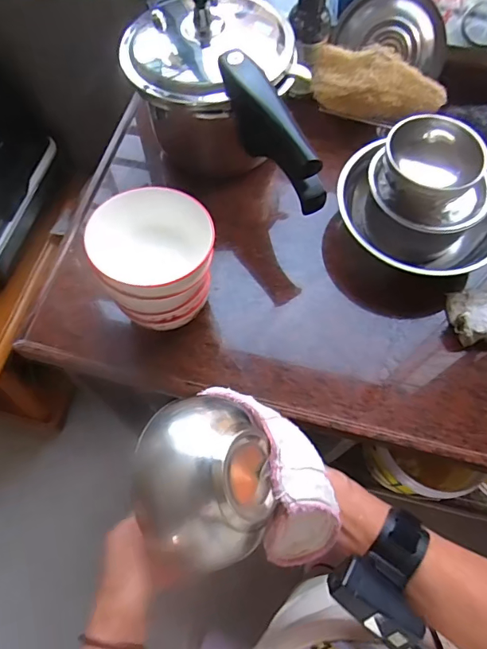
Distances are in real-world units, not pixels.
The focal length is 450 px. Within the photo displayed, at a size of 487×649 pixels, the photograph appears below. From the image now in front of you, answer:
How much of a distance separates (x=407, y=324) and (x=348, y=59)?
0.395 m

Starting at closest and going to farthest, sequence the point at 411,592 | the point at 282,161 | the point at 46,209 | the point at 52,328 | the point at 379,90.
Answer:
the point at 411,592
the point at 282,161
the point at 52,328
the point at 379,90
the point at 46,209

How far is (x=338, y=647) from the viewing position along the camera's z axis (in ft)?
1.221

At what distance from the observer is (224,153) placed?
64.1 centimetres

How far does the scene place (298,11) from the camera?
0.636 meters

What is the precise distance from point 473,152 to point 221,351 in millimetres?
396

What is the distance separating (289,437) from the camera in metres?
0.371

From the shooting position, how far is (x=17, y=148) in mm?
1014

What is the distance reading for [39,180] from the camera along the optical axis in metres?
1.020

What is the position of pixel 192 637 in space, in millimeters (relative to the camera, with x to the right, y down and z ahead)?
(-126, 766, 1106)

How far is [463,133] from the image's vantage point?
1.824 ft

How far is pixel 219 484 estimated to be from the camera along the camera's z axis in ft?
1.036

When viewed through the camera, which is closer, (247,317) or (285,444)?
(285,444)

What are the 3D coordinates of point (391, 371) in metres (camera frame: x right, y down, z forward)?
(0.184, 0.058, 0.563)

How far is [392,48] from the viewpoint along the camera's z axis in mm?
652

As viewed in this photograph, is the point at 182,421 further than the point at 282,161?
No

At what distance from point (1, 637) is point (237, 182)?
141.6 cm

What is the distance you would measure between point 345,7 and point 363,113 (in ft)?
0.492

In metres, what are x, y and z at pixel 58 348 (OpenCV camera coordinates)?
(-0.237, 0.031, 0.578)

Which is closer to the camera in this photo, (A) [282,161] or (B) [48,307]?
(A) [282,161]

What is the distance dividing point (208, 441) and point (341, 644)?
203 mm

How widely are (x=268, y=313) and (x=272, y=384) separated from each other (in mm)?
100

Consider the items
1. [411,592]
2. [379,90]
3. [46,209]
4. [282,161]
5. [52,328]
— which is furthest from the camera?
[46,209]
